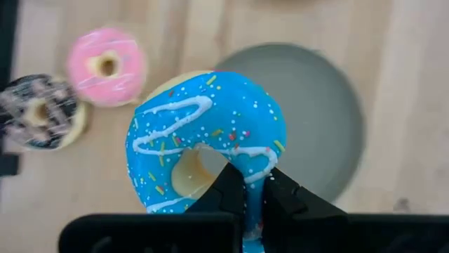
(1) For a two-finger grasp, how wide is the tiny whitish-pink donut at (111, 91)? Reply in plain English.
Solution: Roughly 7.6 cm.
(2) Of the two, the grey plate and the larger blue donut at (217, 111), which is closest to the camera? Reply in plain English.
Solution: The larger blue donut, I think.
